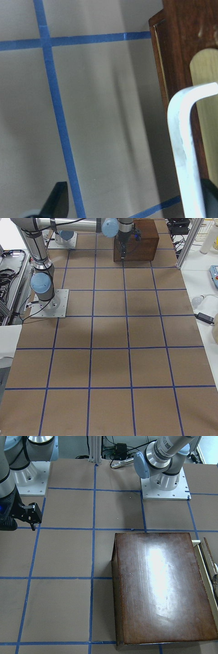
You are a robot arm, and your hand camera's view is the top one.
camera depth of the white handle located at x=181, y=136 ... 13.1 cm.
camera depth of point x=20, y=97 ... 23.3 cm.
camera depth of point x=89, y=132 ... 26.1 cm.
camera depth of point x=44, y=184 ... 24.3 cm.
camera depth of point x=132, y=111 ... 28.1 cm.
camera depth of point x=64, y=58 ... 24.9 cm.
